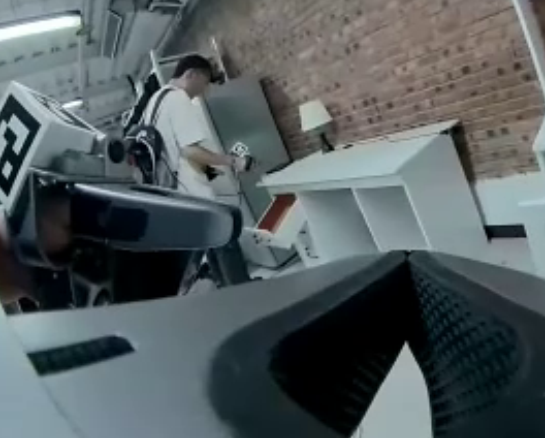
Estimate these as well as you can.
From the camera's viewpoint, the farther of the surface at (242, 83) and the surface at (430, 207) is the surface at (242, 83).
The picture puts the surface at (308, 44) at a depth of 6 ft.
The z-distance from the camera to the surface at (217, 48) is 9 ft.
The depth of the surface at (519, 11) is 2 ft.
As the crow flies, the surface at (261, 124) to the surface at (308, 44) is 3 ft.
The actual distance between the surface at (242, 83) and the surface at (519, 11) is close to 7 ft.
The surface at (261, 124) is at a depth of 8 ft.
